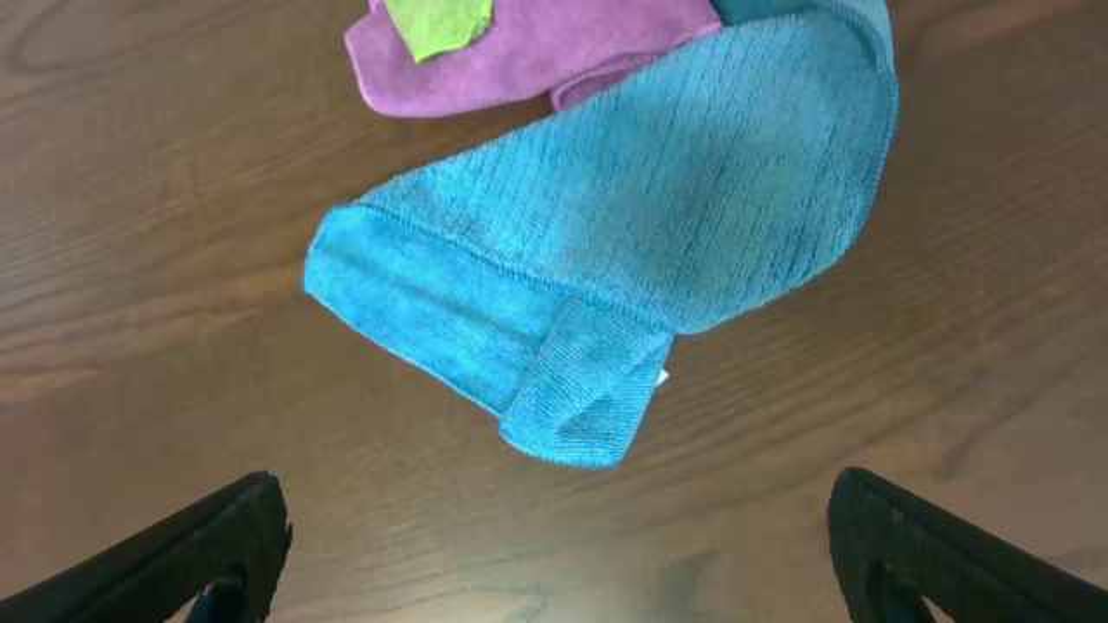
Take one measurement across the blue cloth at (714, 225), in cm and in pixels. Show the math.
True size ≈ 23.9 cm
Opposite edges: (413, 362), (888, 147)
Size in the image = √((888 − 413)² + (362 − 147)²) = 521 px
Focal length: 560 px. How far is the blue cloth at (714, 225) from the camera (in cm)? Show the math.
Depth = focal length × true size / size in the image = 560 × 23.9 / 521 = 25.7 cm
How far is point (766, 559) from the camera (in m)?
0.238
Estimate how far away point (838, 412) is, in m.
0.243
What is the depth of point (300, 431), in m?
0.289
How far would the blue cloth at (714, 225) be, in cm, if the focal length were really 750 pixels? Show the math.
Depth = focal length × true size / size in the image = 750 × 23.9 / 521 = 34.4 cm
